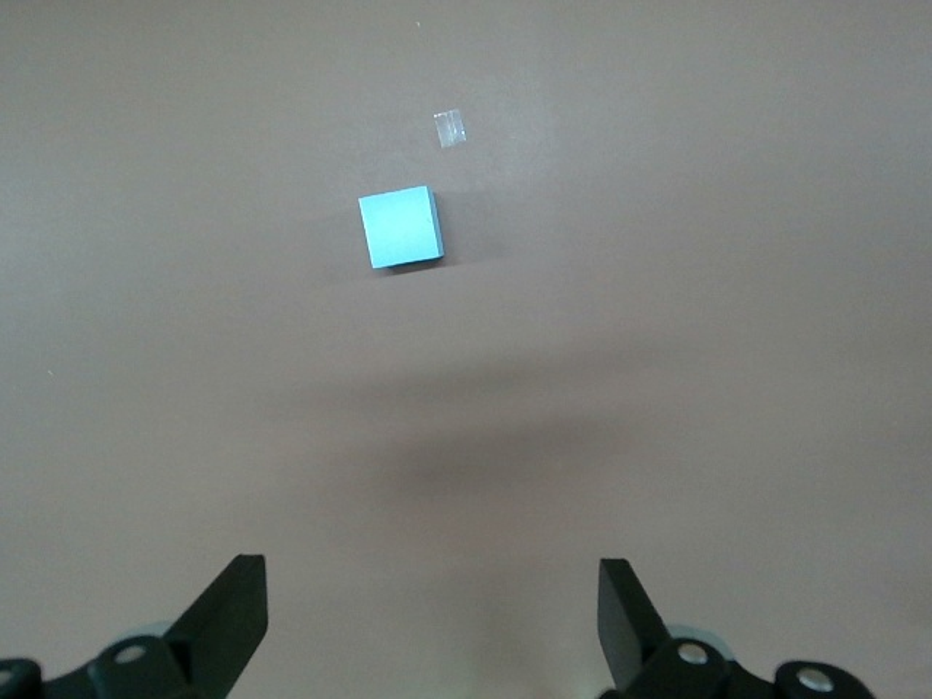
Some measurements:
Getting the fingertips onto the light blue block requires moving 5.3 centimetres to the left, 15.3 centimetres up and 34.9 centimetres forward.
